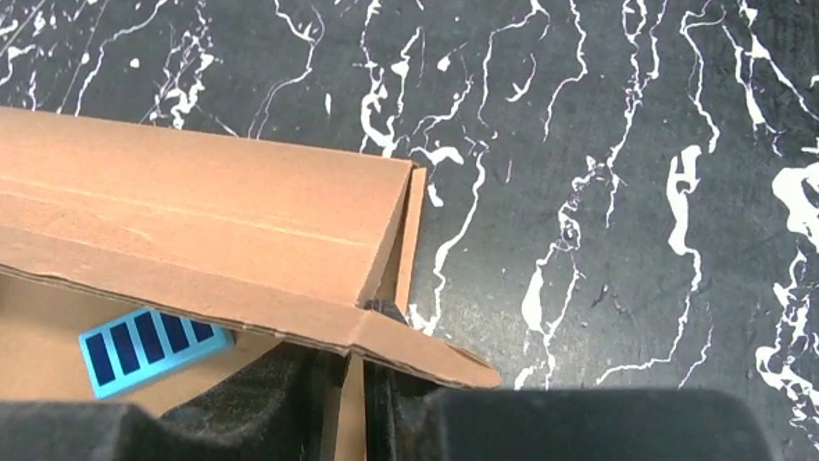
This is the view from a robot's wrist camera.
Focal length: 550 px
1. Would you say the small blue striped block at (146, 345) is less than 0.08 m from the gripper's fingertips?
A. No
B. Yes
A. No
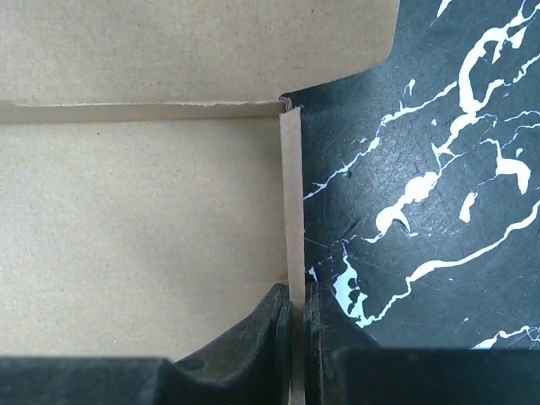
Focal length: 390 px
2. Would you say the lid at (74, 52) is less than 0.2 m from the gripper's fingertips?
A. No
B. Yes
B. Yes
